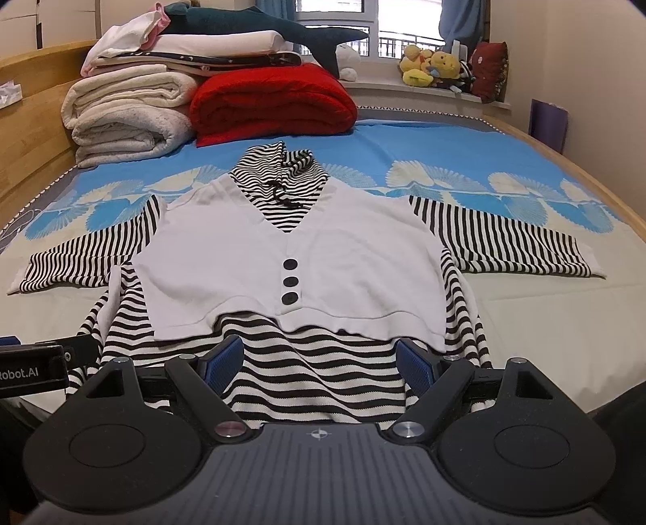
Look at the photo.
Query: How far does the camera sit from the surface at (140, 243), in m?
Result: ~0.450 m
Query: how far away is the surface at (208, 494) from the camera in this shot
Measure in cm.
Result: ~3.8 cm
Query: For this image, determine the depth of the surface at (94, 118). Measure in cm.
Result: ~77.5 cm
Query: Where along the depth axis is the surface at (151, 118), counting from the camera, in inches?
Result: ~31.9 in
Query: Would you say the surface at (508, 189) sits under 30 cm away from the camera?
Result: No
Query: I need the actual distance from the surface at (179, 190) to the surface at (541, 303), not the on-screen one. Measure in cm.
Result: ~75.7 cm
